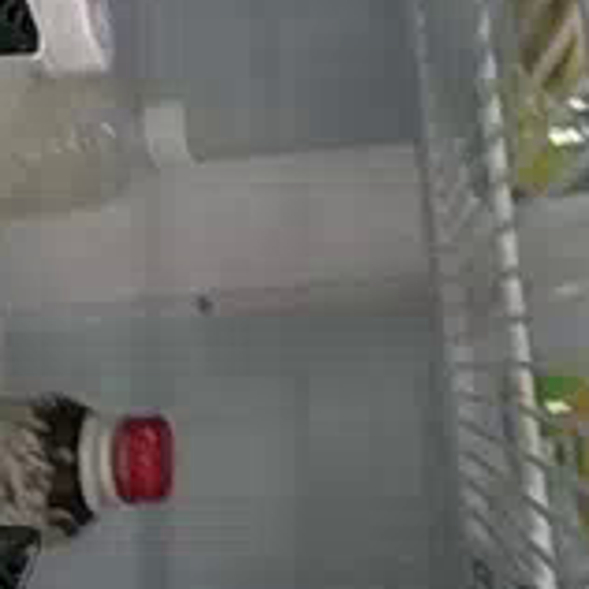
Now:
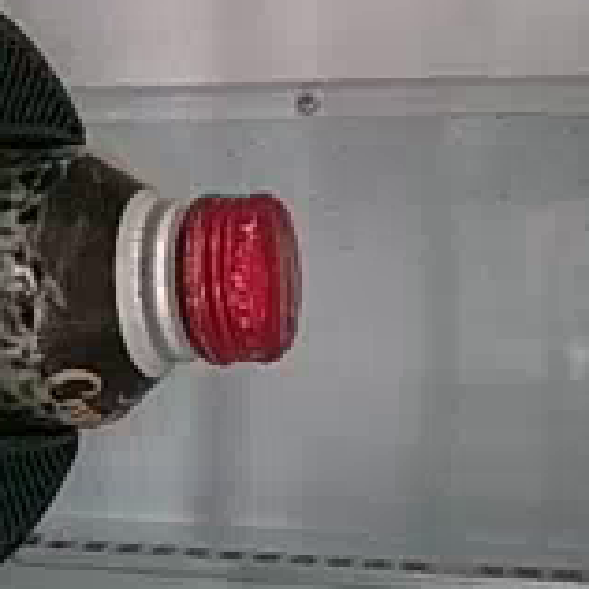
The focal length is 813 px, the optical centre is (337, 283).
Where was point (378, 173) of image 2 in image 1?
[256, 348]
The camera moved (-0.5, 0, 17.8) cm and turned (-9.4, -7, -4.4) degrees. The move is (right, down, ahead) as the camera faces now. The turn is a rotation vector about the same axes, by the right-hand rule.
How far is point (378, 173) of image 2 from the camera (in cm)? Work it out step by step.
Same point in image 1: (256, 348)
Lens distortion: small
With the camera's turn undone = (256, 348) rotated by (9.4, 7, 4.4) degrees = (356, 212)
Parallax in y = 212 − 173 = 39 px
Pixels from centre = 212 − 283 = -71 px
Depth = (focal length × move down − pixels from centre × move ahead) ÷ parallax = (813 × 0 − (-71) × 17.8) ÷ 39 = (0 − (-1263.8)) ÷ 39 = 1263.8 ÷ 39 = 32.4 cm
